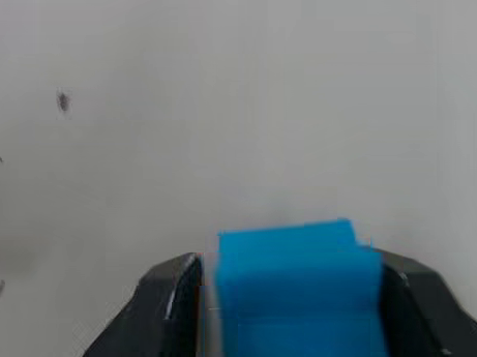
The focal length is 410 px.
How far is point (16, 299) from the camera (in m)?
0.110
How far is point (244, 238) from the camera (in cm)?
8.8
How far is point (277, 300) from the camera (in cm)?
8.1
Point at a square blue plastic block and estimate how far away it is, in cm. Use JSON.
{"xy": [298, 300], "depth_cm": 8.1}
